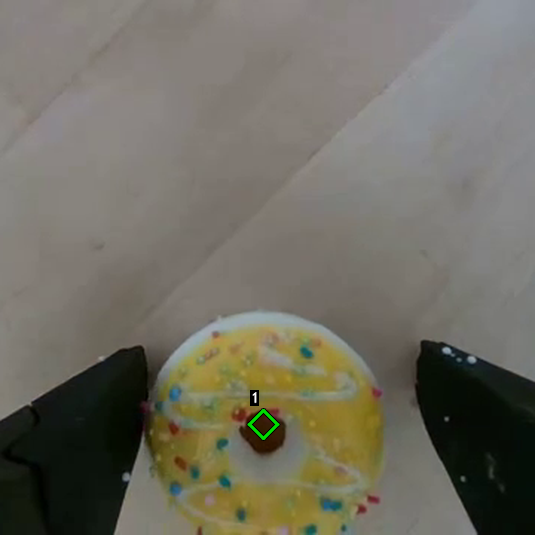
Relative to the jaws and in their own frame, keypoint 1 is 4 millimetres left, 6 millimetres down and 16 millimetres back.
